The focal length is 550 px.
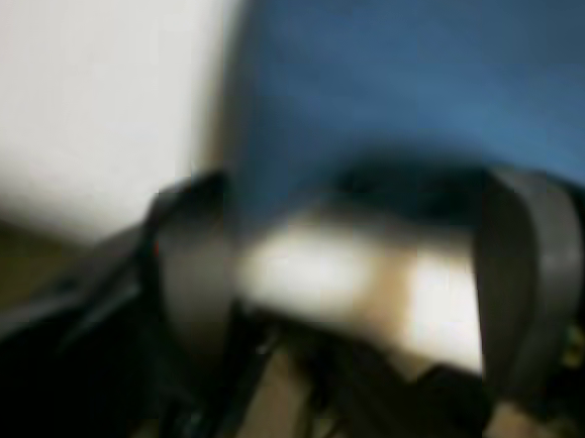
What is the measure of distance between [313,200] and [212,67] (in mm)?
37

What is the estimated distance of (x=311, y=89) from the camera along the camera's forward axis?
0.126 meters

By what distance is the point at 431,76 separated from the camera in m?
0.132

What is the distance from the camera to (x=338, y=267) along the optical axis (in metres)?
0.139

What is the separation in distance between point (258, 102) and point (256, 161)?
13 mm

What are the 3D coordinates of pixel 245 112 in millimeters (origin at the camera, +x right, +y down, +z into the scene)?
(-10, -23, 124)

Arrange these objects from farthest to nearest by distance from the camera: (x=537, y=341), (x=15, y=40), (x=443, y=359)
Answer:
(x=443, y=359)
(x=15, y=40)
(x=537, y=341)

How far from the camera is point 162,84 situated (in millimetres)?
120

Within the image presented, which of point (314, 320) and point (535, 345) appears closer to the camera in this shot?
point (535, 345)

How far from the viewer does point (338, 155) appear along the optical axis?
13.1 cm

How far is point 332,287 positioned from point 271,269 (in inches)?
0.66

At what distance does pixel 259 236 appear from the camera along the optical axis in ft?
0.436

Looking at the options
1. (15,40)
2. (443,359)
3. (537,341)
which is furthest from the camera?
(443,359)

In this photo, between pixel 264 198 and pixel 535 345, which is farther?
pixel 264 198

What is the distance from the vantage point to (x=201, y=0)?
117 mm

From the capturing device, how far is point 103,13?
11.4 cm

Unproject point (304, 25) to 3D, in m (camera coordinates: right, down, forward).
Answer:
(0.003, -0.042, 0.123)

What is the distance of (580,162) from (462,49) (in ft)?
0.161

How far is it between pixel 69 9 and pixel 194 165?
0.038m

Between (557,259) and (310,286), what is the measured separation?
0.235 feet

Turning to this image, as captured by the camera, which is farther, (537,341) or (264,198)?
(264,198)

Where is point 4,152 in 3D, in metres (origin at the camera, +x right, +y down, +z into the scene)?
(-0.056, -0.013, 0.116)

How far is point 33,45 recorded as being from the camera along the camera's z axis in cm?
11.3
